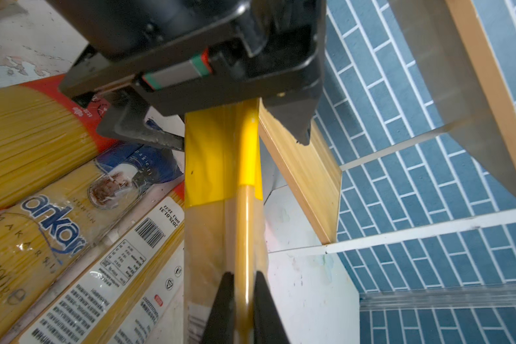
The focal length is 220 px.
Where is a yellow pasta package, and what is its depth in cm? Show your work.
Location: (104, 310)
Endpoints: (95, 261), (155, 323)
Apparent span = sqrt((155 - 95)^2 + (323 - 261)^2) = 86 px
Physical span ≈ 8.0 cm
Distance = focal length * physical span / apparent span = 220 * 8.0 / 86 = 20.5 cm
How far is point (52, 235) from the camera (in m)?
0.179
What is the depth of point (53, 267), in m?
0.175
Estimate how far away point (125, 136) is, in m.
0.129
